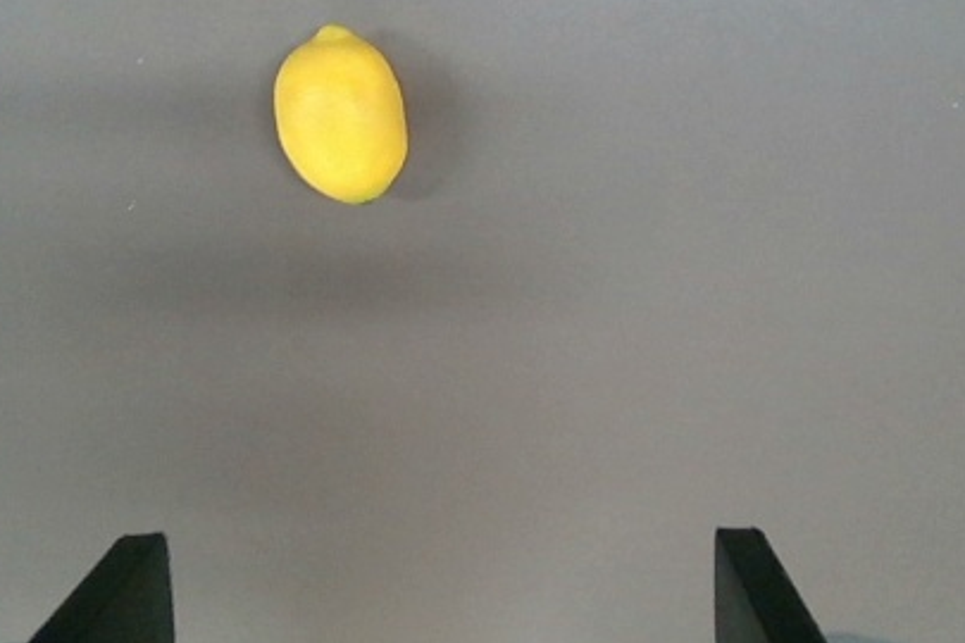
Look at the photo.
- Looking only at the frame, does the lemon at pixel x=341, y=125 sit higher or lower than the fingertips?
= higher
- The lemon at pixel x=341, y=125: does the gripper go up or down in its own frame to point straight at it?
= up
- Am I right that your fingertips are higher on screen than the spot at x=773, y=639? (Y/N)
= Y
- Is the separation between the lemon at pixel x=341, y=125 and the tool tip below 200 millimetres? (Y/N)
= N
